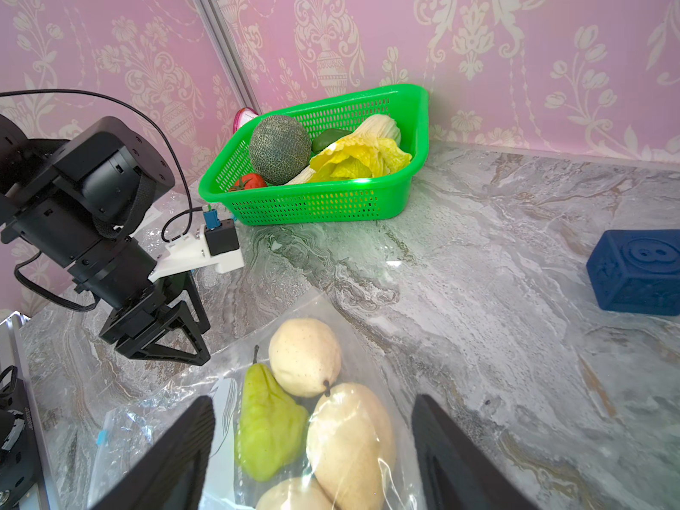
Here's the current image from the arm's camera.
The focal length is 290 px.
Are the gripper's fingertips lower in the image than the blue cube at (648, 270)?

Yes

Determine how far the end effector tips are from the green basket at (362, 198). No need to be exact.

14 inches

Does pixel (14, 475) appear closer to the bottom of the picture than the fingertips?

Yes

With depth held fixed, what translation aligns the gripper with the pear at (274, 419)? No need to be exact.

Left: 1 inch; down: 6 inches

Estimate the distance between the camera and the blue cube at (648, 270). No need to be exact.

10 inches

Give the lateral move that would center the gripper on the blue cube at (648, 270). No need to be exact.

Right: 11 inches

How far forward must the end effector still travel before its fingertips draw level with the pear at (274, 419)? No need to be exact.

4 inches

